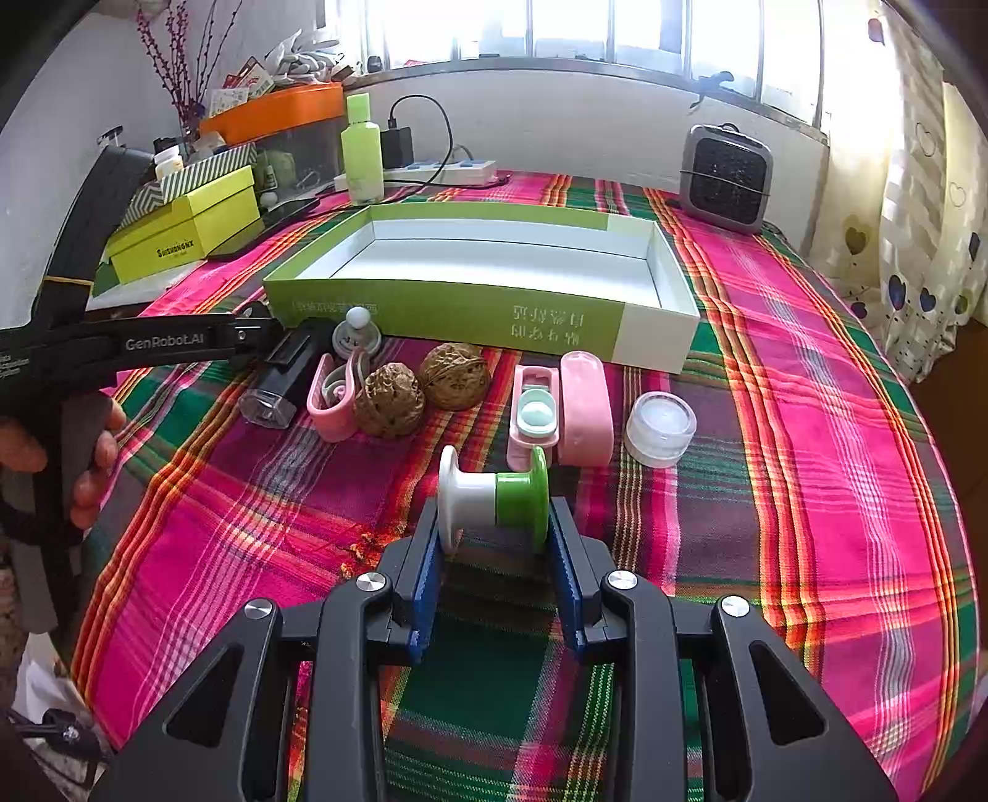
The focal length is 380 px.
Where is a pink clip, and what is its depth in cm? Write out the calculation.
Location: (588, 427)
Edges: (562, 408), (611, 409)
Size in pixels = sqrt((611 - 562)^2 + (409 - 408)^2) = 49 px
Actual size: about 1.8 cm
Distance from the camera = focal length * actual size / size in pixels = 380 * 1.8 / 49 = 14.0 cm
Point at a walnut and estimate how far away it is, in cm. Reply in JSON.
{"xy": [389, 408], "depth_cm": 13.8}
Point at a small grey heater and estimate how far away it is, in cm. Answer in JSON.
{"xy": [725, 179], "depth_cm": 32.9}
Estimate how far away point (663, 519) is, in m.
0.124
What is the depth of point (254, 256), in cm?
32.6
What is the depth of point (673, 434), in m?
0.131
